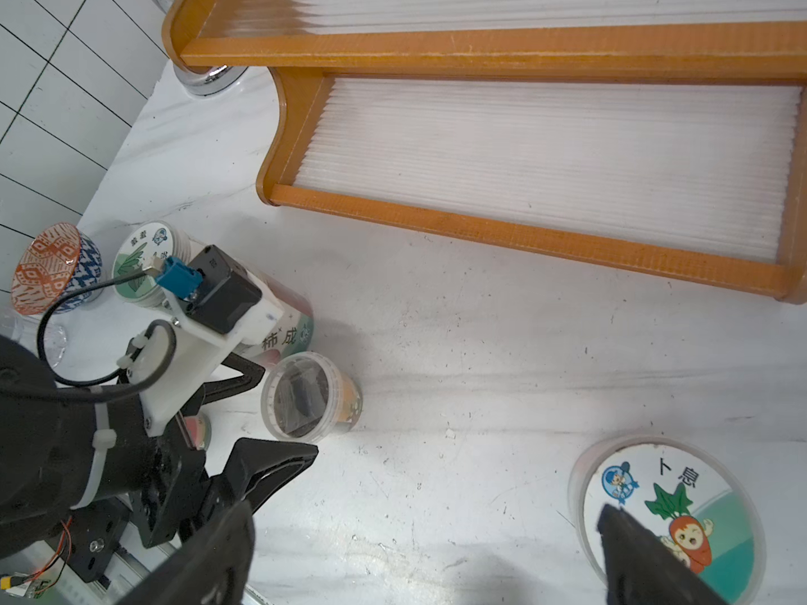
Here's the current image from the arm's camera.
approach-axis distance from fingertips to the carrot-lidded jar at (675,504):
7 centimeters.
the carrot-lidded jar at (675,504) left/right of gripper:
Right.
